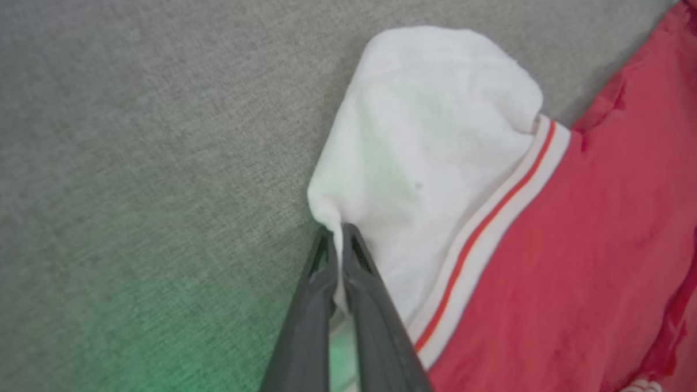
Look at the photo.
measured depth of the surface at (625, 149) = 6.6in.
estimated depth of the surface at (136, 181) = 3.9in.
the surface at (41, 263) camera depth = 3.5in.
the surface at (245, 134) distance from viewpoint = 4.4in.
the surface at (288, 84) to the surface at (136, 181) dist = 2.7in.
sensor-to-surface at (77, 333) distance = 3.6in.
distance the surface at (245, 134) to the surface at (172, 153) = 1.1in.
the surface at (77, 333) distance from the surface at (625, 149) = 11.0in.
